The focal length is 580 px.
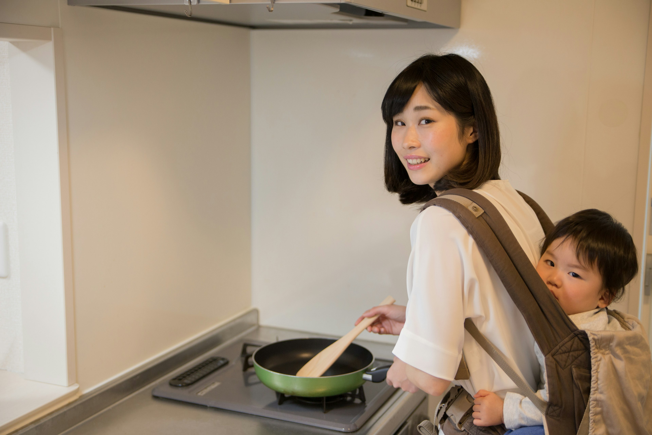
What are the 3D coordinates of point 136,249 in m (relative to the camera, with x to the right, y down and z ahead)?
(-0.40, 0.07, 1.22)

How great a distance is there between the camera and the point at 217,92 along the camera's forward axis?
146 cm

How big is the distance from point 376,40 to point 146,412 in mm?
1016

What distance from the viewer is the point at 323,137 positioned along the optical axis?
1550 mm

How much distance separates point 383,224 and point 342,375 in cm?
50

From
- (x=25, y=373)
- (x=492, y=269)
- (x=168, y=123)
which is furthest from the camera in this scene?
(x=168, y=123)

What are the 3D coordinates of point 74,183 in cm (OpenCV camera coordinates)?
(-46, -6, 104)

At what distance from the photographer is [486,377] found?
0.82m

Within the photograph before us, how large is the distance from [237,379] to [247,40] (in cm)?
89

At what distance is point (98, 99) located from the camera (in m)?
1.09

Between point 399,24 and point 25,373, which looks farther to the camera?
point 399,24

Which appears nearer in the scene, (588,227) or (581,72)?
(588,227)

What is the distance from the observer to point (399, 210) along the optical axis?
4.94 feet

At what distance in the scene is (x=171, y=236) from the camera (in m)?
1.33

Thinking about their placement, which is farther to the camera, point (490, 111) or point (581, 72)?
point (581, 72)

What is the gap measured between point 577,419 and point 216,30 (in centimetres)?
116

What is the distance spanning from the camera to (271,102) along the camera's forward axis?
1.59 meters

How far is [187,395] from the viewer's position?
120cm

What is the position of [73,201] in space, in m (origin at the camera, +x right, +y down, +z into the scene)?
(-0.46, -0.03, 1.05)

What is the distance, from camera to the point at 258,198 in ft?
5.38

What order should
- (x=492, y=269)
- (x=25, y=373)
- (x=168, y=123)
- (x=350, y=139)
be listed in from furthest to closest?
(x=350, y=139), (x=168, y=123), (x=25, y=373), (x=492, y=269)

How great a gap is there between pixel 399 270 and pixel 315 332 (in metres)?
0.31

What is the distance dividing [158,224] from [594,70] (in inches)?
40.8
